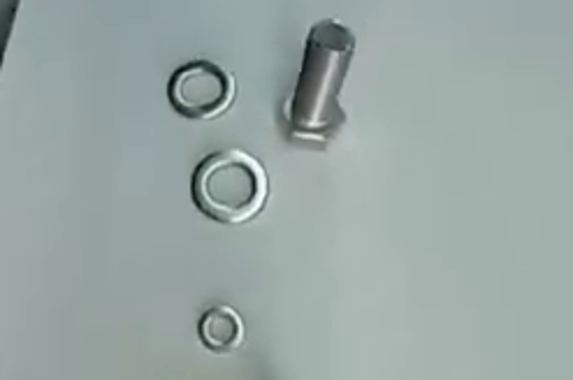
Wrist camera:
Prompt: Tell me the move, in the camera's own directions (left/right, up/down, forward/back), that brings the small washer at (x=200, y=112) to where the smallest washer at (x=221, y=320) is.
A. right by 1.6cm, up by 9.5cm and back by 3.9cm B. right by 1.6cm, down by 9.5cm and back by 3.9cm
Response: B

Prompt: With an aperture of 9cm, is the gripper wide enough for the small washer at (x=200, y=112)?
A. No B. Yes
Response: B

